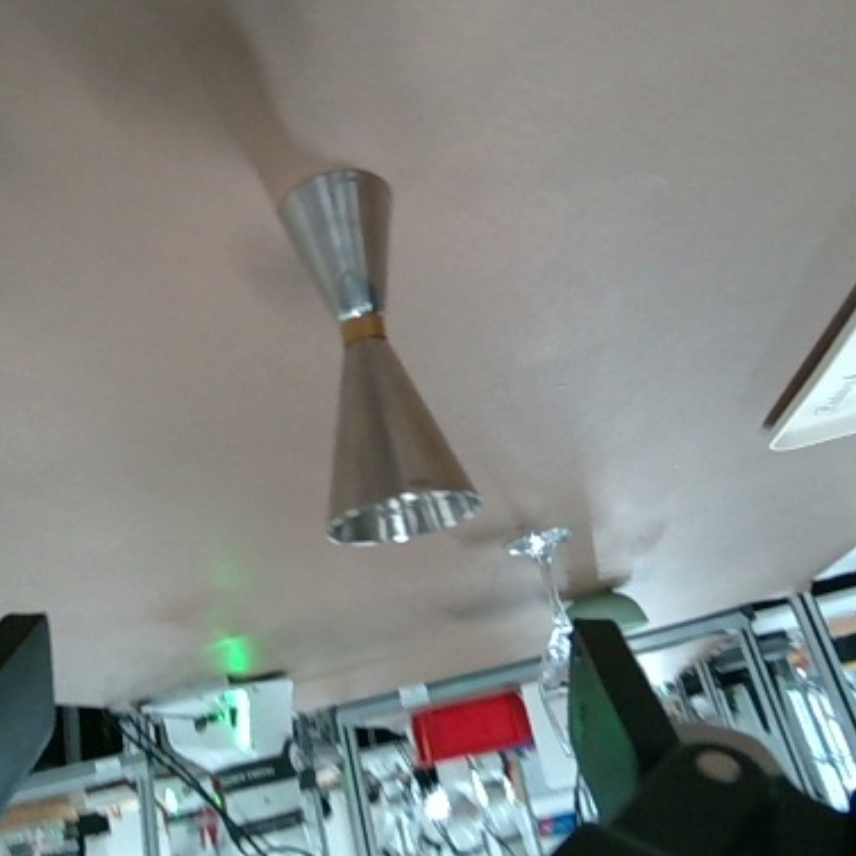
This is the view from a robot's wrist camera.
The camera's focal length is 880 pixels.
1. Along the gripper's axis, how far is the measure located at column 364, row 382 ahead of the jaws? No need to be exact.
11 cm.
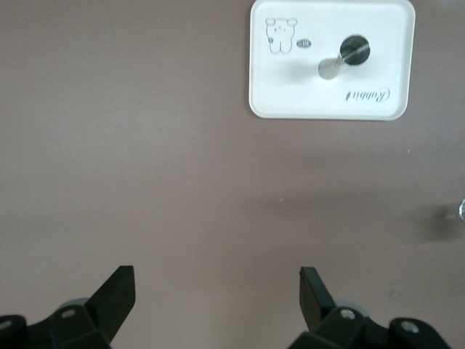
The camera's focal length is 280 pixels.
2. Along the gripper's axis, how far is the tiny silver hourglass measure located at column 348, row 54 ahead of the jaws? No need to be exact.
28 cm.
